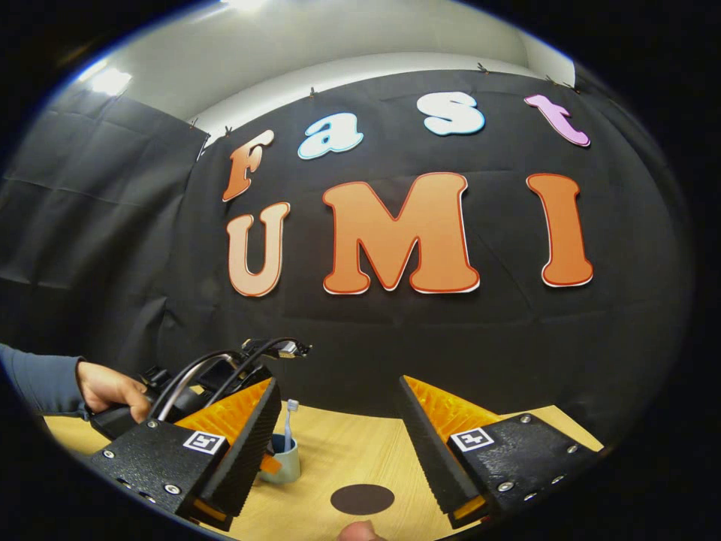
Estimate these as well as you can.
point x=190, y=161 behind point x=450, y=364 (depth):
18.3 inches
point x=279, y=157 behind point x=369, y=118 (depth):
5.0 inches
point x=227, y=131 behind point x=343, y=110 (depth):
13.2 inches
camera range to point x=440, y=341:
19.1 inches
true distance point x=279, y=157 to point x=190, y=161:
25.4 inches
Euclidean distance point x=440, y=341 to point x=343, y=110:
35.8 inches
